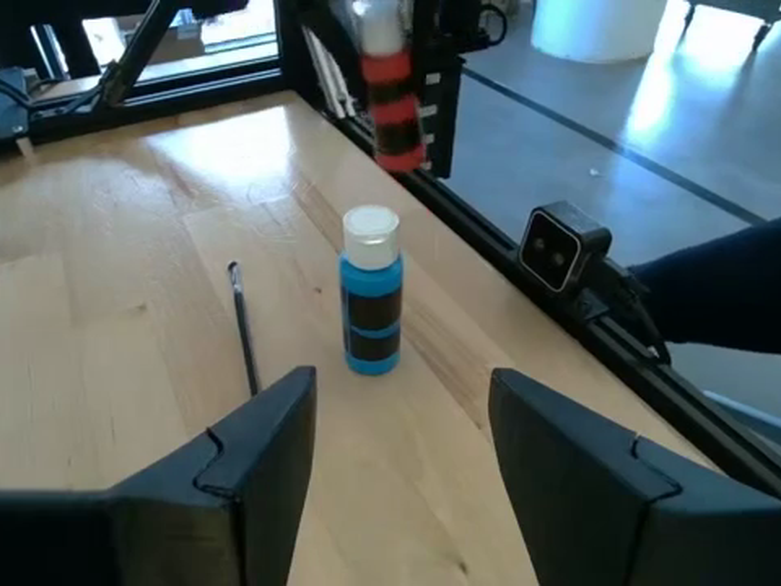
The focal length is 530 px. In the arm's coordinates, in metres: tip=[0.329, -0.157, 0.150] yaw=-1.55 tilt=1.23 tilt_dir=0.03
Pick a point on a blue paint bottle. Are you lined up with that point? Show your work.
Blue paint bottle: at (371, 259)
Spot straight below the gripper: below the image
Error right in the image ~ -0.003 m
Error up in the image ~ 0.138 m
Image right, in the arm's axes = (cos(yaw), sin(yaw)) = (cos(-1.55), sin(-1.55)) = (0.021, -1.000)
Image up, in the arm's axes = (-sin(yaw), cos(yaw)) = (1.000, 0.021)
Move = error right * image right + error up * image up = -0.003 * (0.021, -1.000) + 0.138 * (1.000, 0.021) = (0.138, 0.006) m
Goal = tip + move = (0.329, -0.157) + (0.138, 0.006) = (0.467, -0.151) m
Length of the move = sqrt(0.138**2 + 0.006**2) = 0.138 m
Lined up (within 0.02 m)? 0.138 >= 0.02, so no
